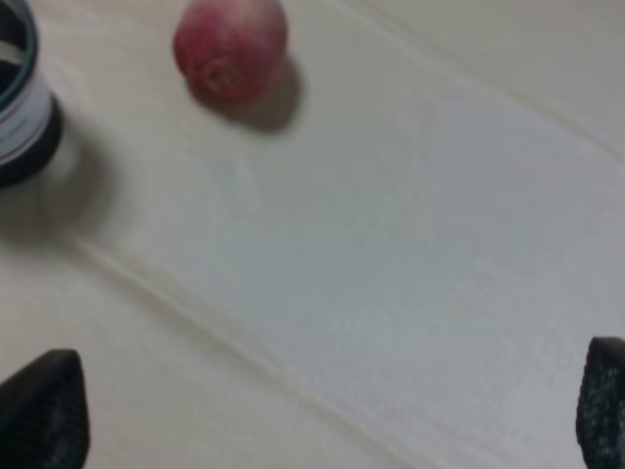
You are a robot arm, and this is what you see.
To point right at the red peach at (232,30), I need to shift 1.8 inches to the left and 1.5 inches up.
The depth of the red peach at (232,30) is 14.4 inches.
